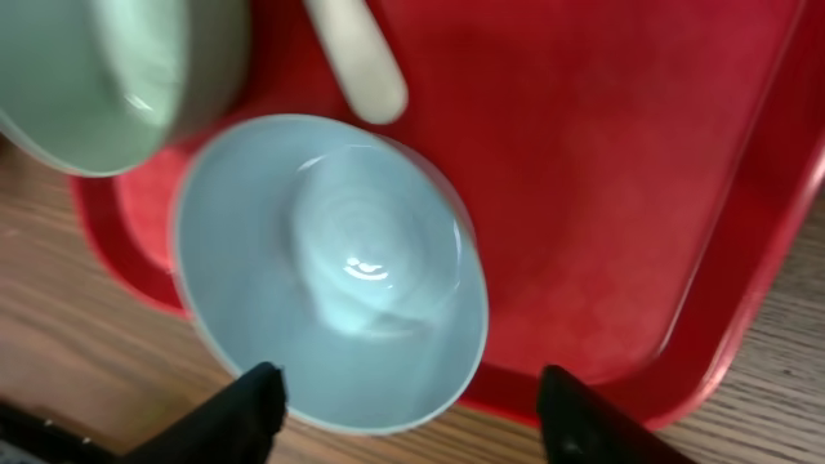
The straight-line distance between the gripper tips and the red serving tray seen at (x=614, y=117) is 107 mm.
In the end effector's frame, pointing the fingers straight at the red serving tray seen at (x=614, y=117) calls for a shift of 67 mm to the right and 48 mm up.
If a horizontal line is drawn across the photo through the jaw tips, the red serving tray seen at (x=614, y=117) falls above it.
